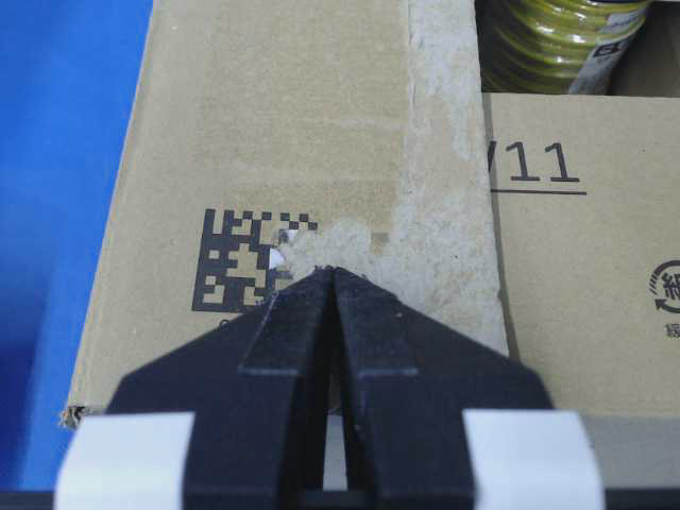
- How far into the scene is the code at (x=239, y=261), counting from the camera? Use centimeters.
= 15.0
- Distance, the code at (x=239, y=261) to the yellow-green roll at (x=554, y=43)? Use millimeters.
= 218
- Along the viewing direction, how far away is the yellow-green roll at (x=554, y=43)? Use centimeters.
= 30.5
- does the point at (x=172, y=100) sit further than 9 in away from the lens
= no
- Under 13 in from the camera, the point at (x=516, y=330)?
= yes
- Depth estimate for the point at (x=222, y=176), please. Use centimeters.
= 16.0
